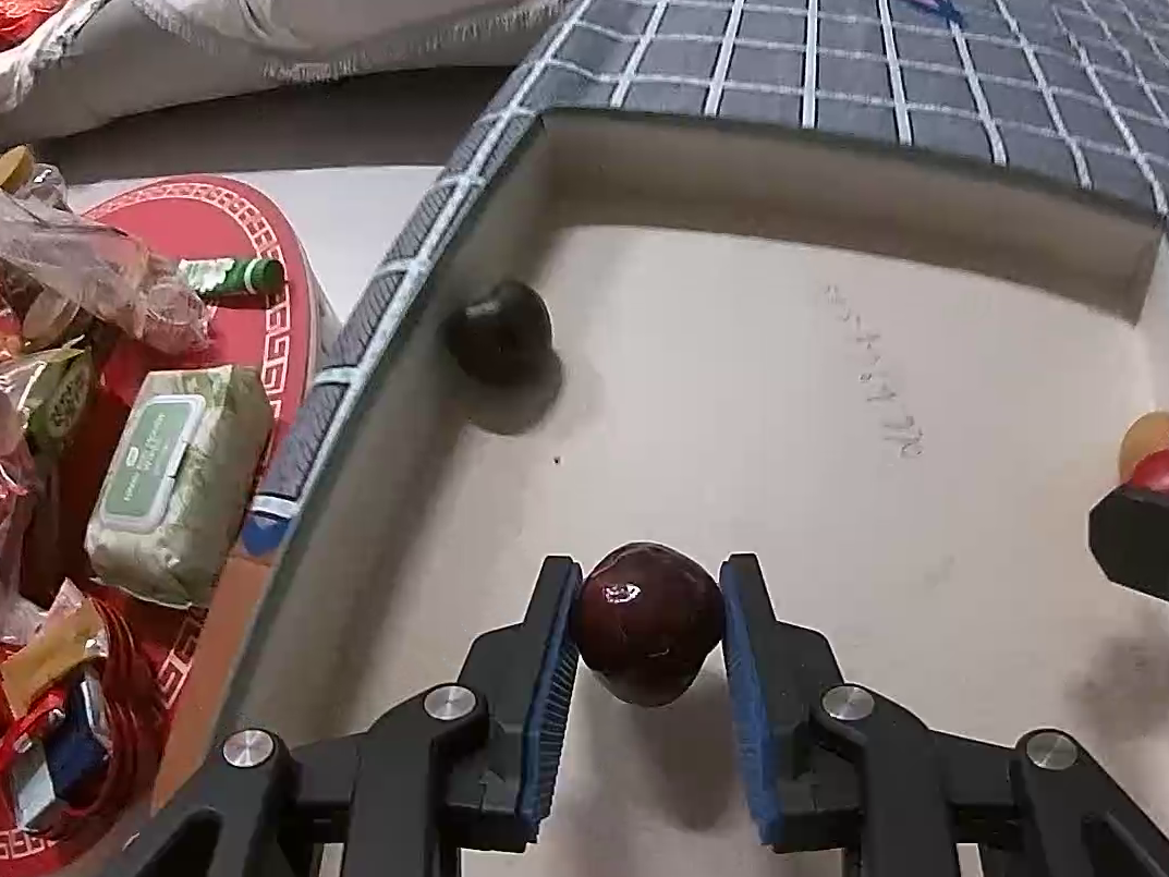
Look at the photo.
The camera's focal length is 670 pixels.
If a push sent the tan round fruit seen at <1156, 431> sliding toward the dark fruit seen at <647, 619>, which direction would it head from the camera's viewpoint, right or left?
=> Left.
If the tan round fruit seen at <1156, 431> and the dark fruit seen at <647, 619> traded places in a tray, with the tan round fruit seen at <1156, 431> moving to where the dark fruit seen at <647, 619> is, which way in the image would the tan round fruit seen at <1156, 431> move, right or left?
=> Left.
